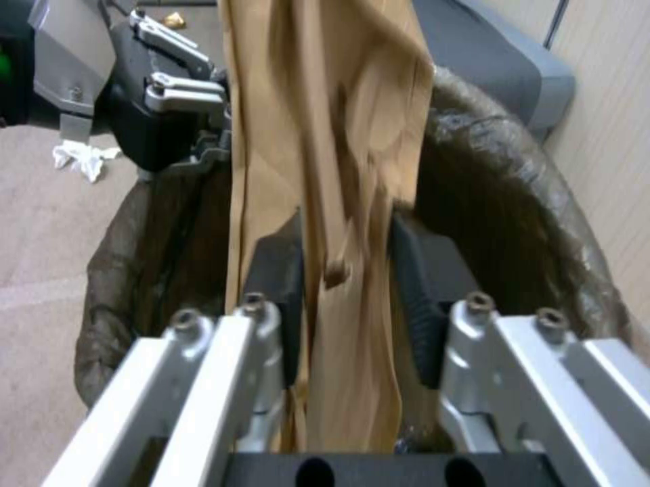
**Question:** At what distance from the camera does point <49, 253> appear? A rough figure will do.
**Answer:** 75cm

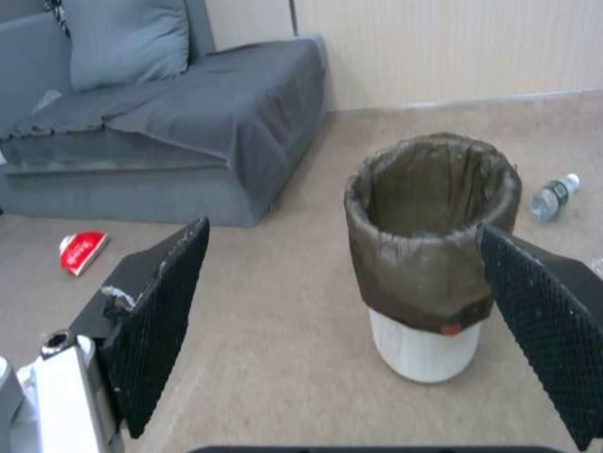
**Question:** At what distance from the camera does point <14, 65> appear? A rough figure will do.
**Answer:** 148cm

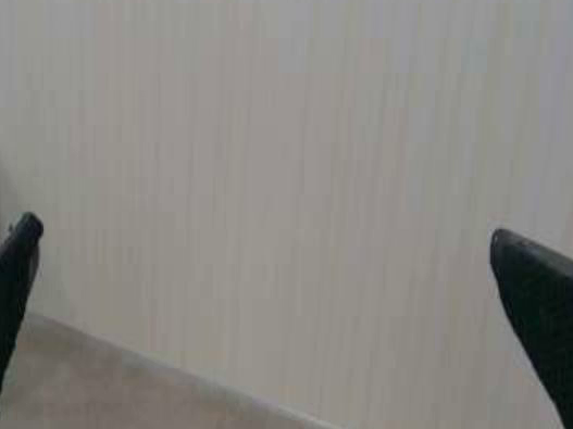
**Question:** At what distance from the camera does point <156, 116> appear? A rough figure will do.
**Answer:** 91cm

